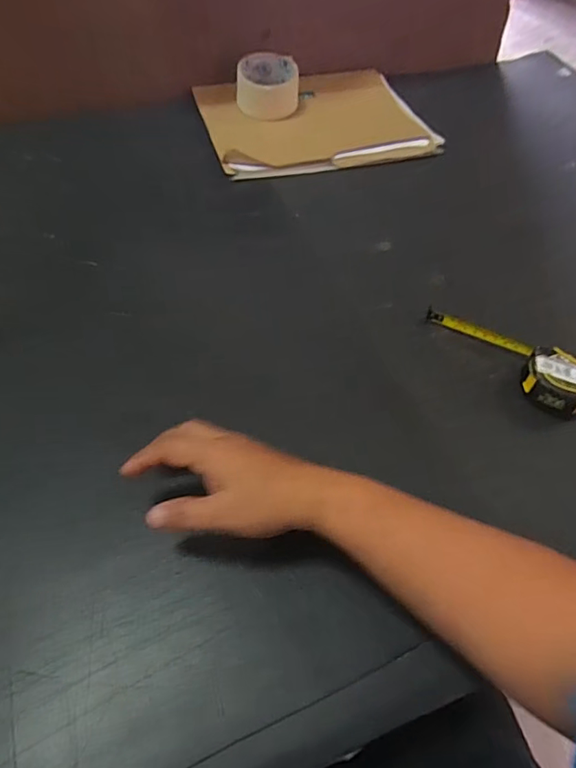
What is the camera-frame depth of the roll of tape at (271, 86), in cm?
73.3
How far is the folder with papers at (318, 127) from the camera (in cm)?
72.9
